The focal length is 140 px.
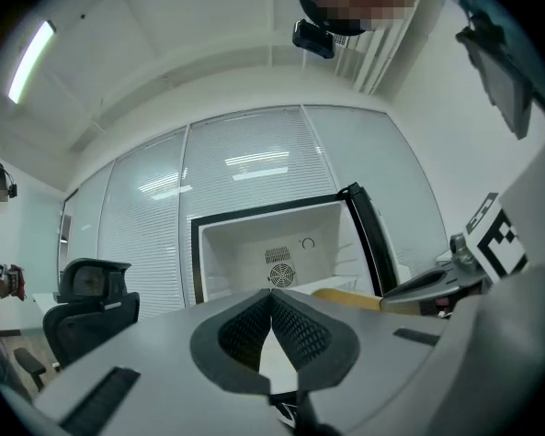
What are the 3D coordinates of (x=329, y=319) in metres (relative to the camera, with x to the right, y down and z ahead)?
(0.031, 0.055, 0.062)

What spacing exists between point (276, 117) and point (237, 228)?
3.972 feet

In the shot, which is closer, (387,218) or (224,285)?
(224,285)

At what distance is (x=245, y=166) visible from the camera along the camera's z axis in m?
0.943

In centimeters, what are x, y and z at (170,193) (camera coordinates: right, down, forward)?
(-76.7, -19.0, 89.6)

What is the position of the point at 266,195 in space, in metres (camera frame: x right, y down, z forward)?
(-0.041, -0.147, 0.878)

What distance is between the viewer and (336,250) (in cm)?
40.1

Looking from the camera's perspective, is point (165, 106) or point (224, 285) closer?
point (224, 285)

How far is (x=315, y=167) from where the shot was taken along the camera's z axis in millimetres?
933

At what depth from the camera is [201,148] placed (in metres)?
1.009

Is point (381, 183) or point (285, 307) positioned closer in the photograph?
point (285, 307)

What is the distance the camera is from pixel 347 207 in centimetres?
33.6

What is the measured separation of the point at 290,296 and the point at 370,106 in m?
2.045

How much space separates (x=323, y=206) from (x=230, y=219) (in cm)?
23.1

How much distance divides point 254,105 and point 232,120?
276 mm

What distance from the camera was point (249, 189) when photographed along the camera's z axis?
0.890 meters

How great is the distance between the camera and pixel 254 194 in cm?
88.1

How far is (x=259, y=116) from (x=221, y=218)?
1221mm

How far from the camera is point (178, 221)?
32.72 inches

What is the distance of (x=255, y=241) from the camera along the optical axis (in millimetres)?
504

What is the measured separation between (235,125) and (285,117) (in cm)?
45.1

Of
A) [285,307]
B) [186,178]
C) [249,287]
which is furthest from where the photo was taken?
[186,178]

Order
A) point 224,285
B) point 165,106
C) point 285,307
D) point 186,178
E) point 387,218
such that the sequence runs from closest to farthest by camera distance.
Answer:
point 285,307, point 224,285, point 387,218, point 186,178, point 165,106
